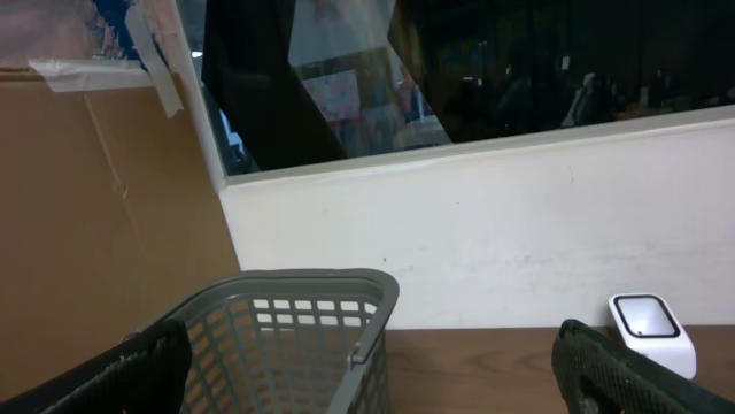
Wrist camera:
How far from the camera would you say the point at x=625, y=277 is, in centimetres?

approximately 67.5 centimetres

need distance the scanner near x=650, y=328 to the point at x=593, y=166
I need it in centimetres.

approximately 27.4 centimetres

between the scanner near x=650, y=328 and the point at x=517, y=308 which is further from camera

the point at x=517, y=308

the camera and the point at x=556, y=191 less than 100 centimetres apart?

yep

